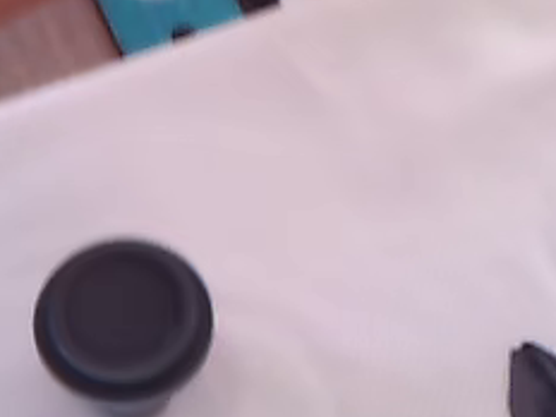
[request] Across, is the capsule at (123, 322) bigger than 0.02 m?
[reply] yes
[request] Which is at a greater distance from the camera, the capsule at (123, 322) or the white-clothed worktop at (502, 159)?
[reply] the white-clothed worktop
